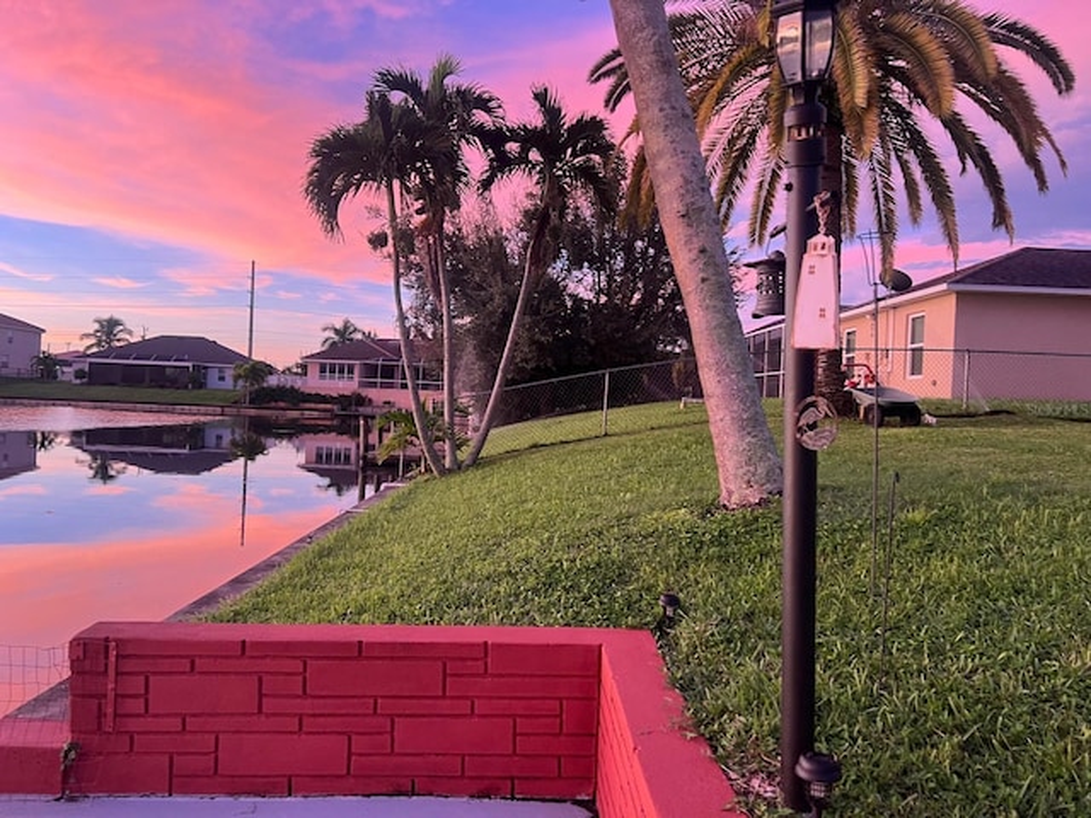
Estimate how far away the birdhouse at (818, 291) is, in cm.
244.1
